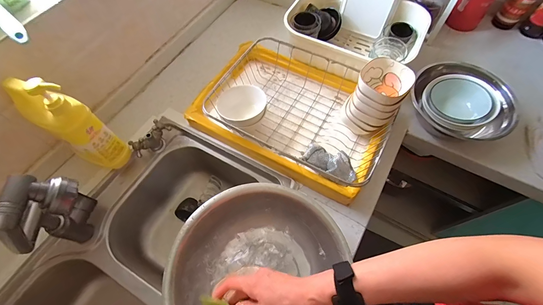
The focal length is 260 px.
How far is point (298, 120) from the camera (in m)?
0.579
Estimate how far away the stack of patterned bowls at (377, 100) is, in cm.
57.0
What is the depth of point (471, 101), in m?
0.591
